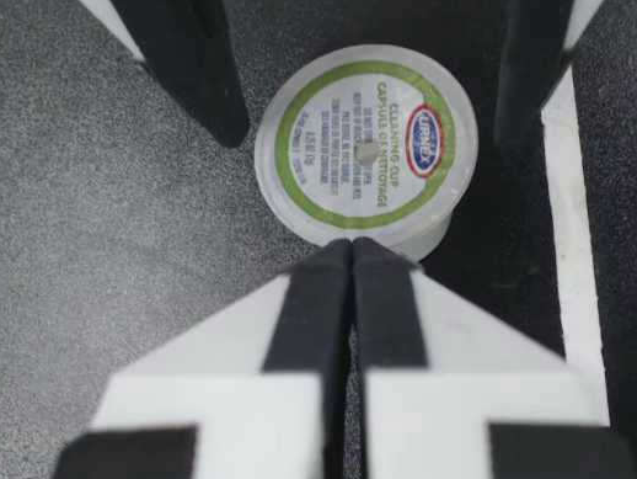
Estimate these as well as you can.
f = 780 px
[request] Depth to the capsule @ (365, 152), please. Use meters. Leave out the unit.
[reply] 0.173
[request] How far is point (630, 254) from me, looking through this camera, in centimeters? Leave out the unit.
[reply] 19.7
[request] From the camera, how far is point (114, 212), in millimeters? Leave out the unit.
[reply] 230
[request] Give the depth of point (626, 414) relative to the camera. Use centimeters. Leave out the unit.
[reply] 18.5
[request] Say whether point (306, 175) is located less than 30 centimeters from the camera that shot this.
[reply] Yes.
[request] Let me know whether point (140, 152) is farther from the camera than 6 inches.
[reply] Yes.
